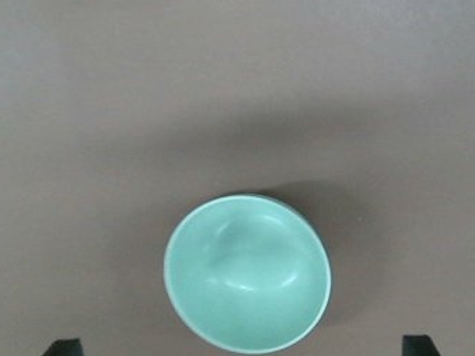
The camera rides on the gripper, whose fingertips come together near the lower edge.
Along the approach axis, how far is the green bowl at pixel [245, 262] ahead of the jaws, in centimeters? ~30.4 cm
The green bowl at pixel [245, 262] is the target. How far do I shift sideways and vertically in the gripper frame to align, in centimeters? left 1.6 cm, then down 7.5 cm
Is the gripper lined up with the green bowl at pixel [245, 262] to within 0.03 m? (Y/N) N
